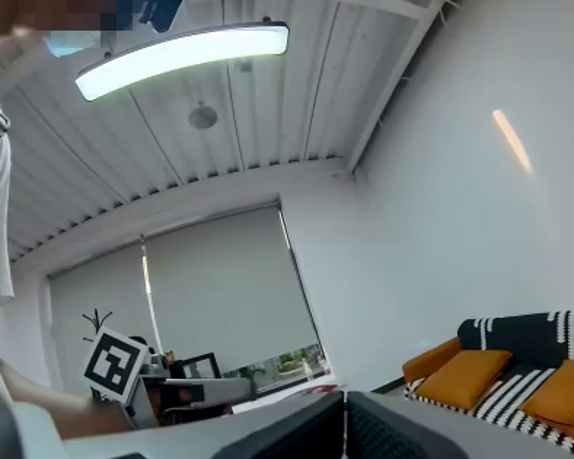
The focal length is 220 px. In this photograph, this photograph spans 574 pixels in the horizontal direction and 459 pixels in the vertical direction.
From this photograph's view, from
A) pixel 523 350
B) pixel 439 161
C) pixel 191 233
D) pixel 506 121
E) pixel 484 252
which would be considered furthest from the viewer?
pixel 191 233

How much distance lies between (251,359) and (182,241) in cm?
159.3

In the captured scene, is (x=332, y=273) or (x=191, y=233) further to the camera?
(x=191, y=233)

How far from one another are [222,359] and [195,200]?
70.65 inches

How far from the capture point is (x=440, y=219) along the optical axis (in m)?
1.516

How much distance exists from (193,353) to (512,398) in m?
2.772

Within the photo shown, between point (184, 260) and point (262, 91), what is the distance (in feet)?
6.339

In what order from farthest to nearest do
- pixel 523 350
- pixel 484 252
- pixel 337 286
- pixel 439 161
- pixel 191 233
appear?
1. pixel 191 233
2. pixel 337 286
3. pixel 439 161
4. pixel 484 252
5. pixel 523 350

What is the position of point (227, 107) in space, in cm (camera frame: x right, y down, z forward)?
(-54.3, -107.6, 196.3)

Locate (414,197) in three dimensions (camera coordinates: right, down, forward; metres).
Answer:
(1.135, -0.341, 1.829)

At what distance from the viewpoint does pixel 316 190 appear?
9.080ft

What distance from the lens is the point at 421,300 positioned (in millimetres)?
1832

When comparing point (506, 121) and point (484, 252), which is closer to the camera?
point (506, 121)

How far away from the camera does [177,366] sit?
64.49 inches

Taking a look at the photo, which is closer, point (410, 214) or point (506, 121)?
point (506, 121)

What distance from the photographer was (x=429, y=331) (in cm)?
172.1

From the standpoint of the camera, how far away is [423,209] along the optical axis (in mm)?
1728

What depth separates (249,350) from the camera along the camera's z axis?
2183 millimetres

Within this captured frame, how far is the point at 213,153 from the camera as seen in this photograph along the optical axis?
96.30 inches

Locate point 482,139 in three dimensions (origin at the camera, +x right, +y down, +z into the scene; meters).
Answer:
(1.158, -0.654, 1.048)

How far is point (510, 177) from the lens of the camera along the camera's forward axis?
88.2 cm

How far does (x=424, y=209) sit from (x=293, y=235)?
1407 millimetres

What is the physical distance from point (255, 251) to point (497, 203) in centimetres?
234.6
